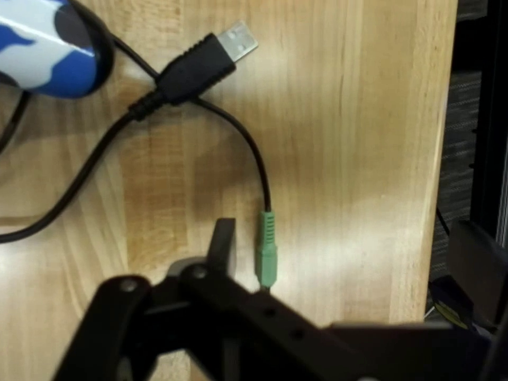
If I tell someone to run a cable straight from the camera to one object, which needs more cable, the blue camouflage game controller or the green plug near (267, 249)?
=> the green plug
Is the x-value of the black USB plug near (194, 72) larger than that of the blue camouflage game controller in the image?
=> yes
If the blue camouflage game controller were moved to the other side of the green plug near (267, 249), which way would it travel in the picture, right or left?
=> right
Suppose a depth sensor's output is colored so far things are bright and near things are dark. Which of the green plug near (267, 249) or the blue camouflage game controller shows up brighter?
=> the green plug
